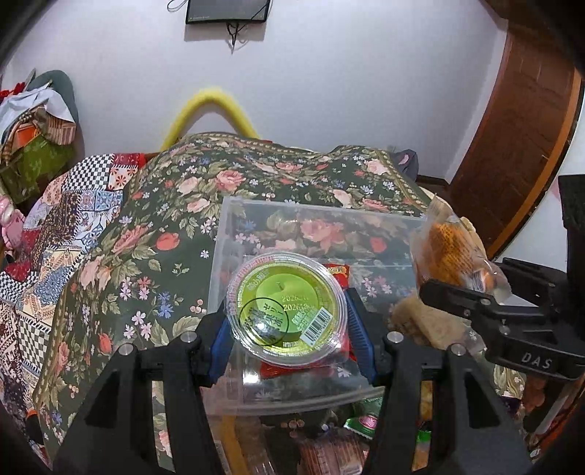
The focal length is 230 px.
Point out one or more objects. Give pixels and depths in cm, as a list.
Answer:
- flowery cloth [146,234]: 23.6 cm
- round jelly cup [287,305]: 9.7 cm

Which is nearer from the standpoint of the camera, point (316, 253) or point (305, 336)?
point (305, 336)

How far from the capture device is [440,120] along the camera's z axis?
1.357m

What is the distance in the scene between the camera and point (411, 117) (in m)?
1.319

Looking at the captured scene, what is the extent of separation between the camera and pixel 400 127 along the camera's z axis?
4.540ft

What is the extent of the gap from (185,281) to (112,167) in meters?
0.646

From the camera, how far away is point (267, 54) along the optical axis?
2.909ft

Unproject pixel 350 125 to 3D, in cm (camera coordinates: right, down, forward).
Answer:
(37.2, -73.0, 132.1)

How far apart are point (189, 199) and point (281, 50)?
1.106 meters

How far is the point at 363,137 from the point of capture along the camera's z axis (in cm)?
140.4

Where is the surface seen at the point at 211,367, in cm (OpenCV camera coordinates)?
(-2.9, 4.6, 6.5)

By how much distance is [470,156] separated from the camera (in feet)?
4.843

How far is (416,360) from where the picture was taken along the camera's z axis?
0.060 metres

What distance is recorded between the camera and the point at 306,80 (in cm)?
104.5

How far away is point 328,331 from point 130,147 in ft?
4.920

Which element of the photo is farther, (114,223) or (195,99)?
(195,99)

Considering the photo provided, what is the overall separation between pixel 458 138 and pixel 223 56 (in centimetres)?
199.5

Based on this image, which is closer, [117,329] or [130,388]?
[130,388]
